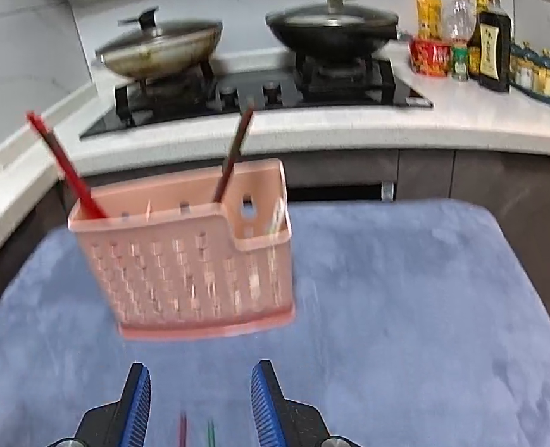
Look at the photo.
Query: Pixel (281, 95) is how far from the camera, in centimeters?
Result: ~83.8 cm
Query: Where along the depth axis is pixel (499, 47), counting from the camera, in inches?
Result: ~32.4 in
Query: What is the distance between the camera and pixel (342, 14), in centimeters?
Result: ~78.7 cm
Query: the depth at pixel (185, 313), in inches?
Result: ~14.1 in
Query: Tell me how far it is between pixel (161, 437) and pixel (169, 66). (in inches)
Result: ~30.5 in
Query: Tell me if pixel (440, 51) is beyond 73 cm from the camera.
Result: Yep
